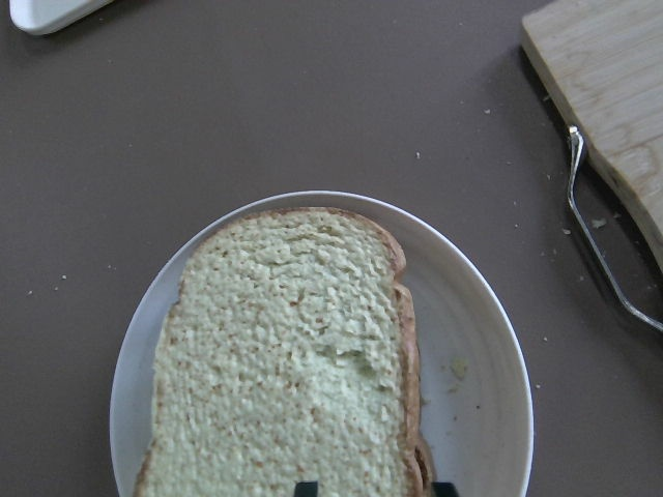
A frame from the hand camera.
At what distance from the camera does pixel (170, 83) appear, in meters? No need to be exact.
About 0.32 m
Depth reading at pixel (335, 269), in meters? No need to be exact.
About 0.21 m
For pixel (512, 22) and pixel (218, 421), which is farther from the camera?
Pixel (512, 22)
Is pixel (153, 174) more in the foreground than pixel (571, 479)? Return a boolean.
False
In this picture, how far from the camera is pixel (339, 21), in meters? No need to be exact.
About 0.29 m
